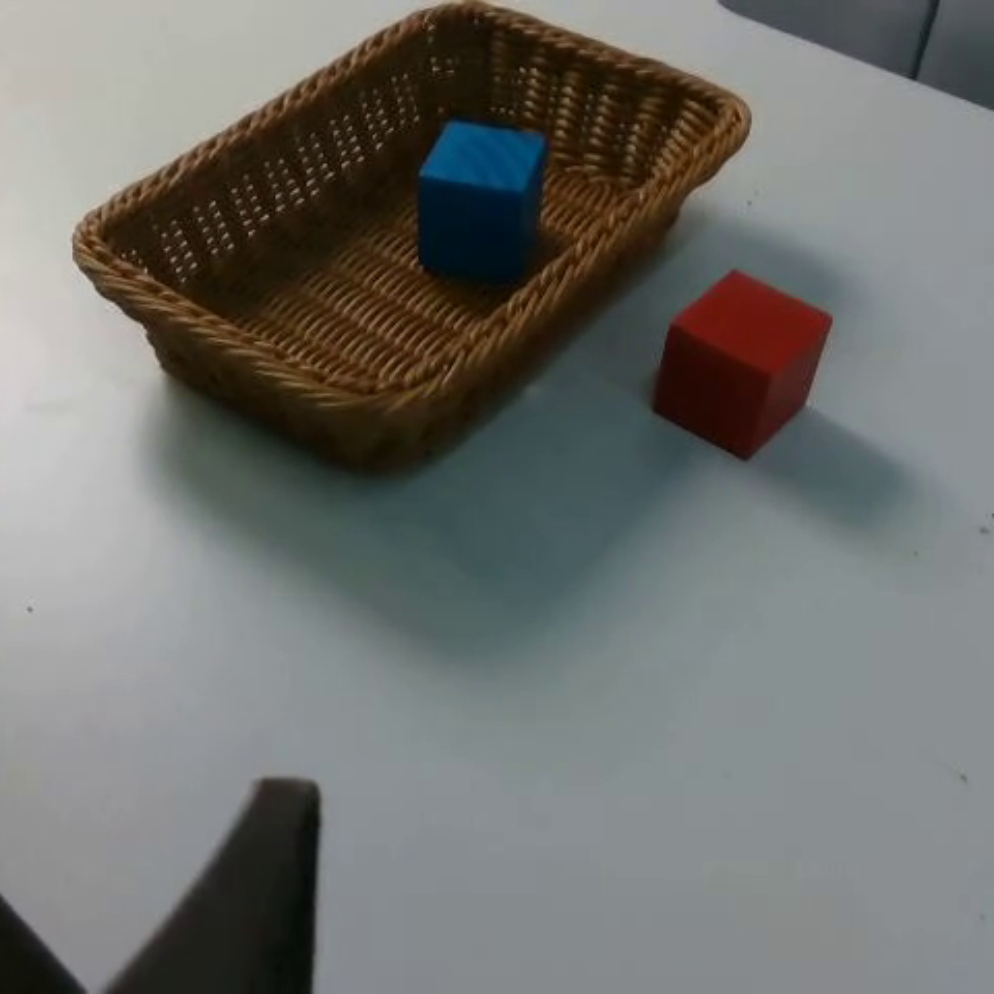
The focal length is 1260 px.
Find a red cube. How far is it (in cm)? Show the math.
Position in the image: (742, 363)
Edges: (700, 438), (775, 288)
Span in the image = sqrt((775 - 700)^2 + (438 - 288)^2) = 168 px
True span: about 7.0 cm
Distance = focal length * true span / span in the image = 1260 * 7.0 / 168 = 52.5 cm
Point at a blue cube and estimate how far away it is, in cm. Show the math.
Position in the image: (485, 197)
Edges: (468, 279), (488, 125)
Span in the image = sqrt((488 - 468)^2 + (279 - 125)^2) = 155 px
True span: about 7.2 cm
Distance = focal length * true span / span in the image = 1260 * 7.2 / 155 = 58.5 cm
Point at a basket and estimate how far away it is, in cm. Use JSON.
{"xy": [249, 311], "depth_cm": 60.1}
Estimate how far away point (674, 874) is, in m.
0.42
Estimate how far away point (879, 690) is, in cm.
46.3
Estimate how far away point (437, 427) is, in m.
0.53
